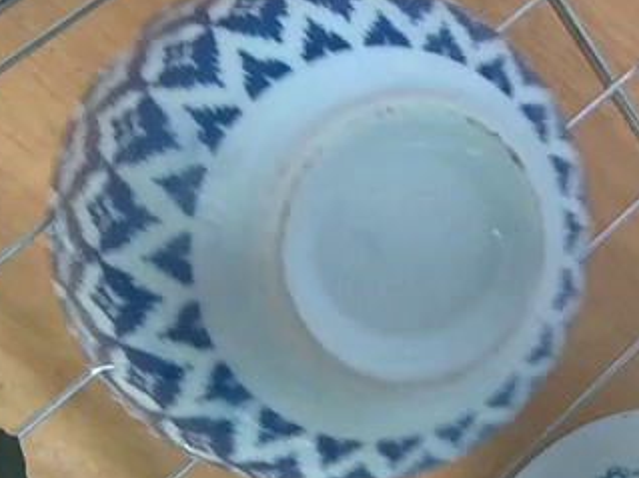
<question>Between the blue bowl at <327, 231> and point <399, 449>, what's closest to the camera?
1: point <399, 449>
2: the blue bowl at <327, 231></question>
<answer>2</answer>
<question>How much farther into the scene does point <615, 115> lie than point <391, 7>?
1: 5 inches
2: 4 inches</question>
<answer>2</answer>
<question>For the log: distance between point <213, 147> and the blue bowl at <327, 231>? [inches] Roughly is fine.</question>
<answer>1 inch</answer>
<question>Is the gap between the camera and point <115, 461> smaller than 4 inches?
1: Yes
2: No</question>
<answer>2</answer>
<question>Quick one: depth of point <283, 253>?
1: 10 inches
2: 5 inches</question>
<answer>2</answer>
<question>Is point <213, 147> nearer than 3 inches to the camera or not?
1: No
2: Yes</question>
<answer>1</answer>
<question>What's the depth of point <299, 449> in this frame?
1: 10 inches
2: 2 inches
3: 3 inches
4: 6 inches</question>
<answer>4</answer>
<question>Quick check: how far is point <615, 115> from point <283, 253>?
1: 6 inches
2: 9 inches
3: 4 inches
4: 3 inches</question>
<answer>1</answer>
